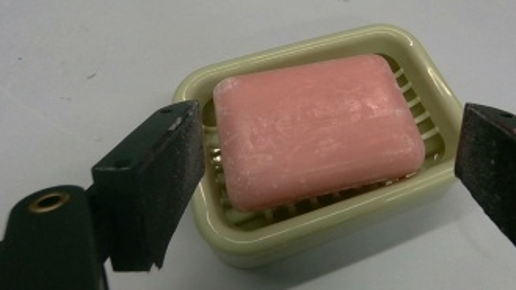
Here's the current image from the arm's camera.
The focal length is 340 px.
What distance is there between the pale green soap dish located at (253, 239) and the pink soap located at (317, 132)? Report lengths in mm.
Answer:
45
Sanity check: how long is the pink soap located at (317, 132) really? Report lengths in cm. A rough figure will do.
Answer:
7
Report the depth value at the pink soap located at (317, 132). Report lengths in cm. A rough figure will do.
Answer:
13
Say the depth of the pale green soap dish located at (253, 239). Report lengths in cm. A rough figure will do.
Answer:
12
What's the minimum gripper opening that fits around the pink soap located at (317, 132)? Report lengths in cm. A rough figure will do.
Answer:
5
